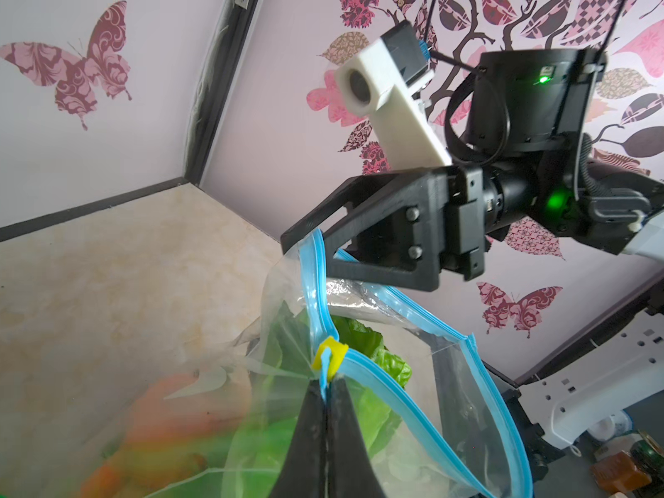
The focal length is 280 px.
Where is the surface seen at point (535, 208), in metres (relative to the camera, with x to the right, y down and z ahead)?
(0.160, -0.031, 0.225)

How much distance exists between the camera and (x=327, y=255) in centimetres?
14.7

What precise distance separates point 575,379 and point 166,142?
2.682 ft

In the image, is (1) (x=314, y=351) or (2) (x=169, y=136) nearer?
(1) (x=314, y=351)

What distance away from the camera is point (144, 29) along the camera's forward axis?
1.406ft

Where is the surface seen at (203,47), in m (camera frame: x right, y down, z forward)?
(-0.273, -0.399, 0.561)

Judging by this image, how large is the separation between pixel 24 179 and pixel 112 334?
260 millimetres

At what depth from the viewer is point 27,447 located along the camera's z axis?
242 millimetres

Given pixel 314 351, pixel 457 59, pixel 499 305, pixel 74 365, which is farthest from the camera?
pixel 499 305

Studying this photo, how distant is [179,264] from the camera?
469 millimetres

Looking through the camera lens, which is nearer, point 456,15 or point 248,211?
point 456,15

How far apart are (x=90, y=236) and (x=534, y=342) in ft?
3.127

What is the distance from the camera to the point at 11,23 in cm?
29.1

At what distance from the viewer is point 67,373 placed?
29.0 centimetres

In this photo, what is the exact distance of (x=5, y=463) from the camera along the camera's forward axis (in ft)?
0.754

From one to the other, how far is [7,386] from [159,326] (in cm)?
14.0

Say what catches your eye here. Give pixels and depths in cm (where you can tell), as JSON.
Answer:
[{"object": "carrot", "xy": [179, 412]}, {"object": "zipper", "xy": [311, 279], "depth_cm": 12.8}, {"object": "zip-top bag", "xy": [456, 388]}]

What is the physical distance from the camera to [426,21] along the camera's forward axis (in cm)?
51.0
